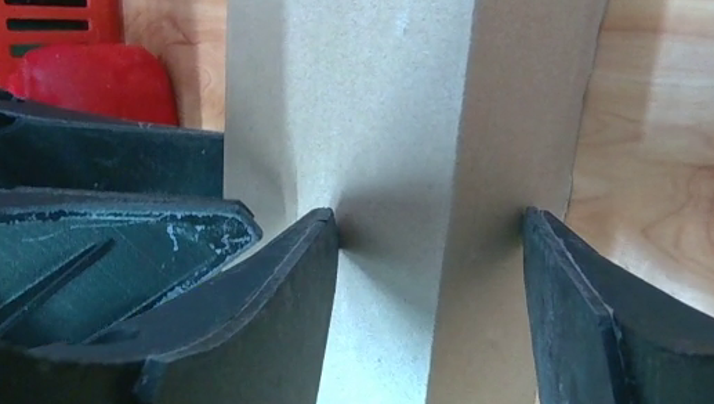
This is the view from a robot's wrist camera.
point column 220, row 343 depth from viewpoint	2.9 inches.
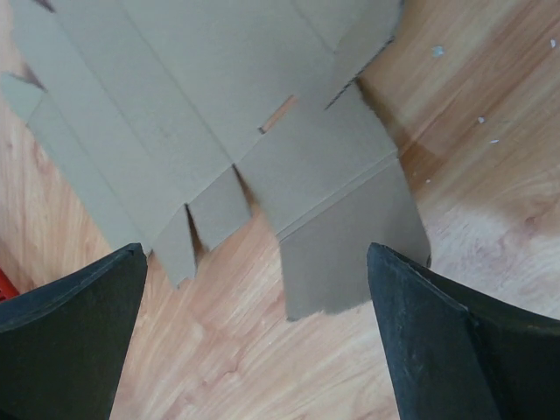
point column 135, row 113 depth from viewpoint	10.6 inches.
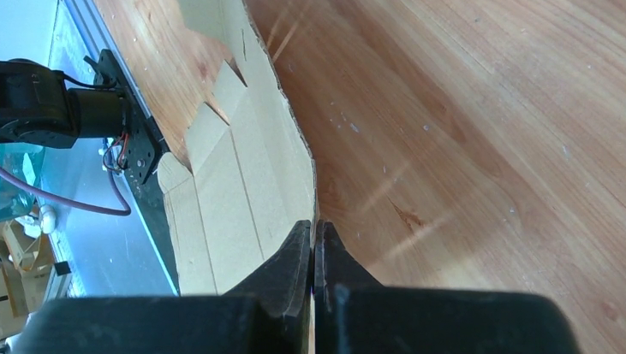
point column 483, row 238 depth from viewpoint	8.4 inches.
